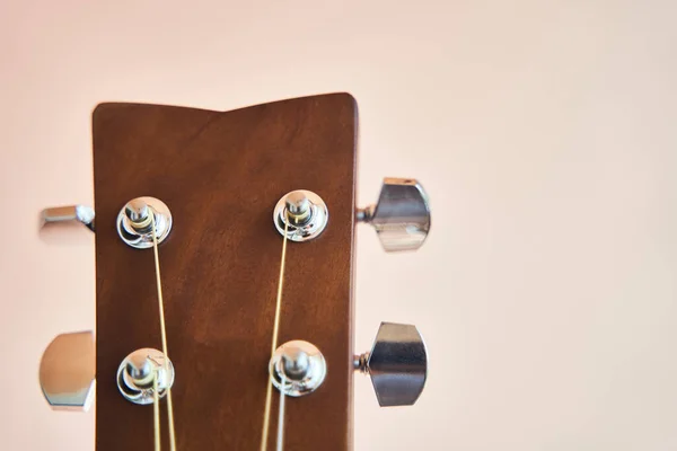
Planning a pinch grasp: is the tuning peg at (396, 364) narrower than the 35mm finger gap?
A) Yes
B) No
A) Yes
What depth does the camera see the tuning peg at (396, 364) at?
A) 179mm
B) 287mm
B) 287mm
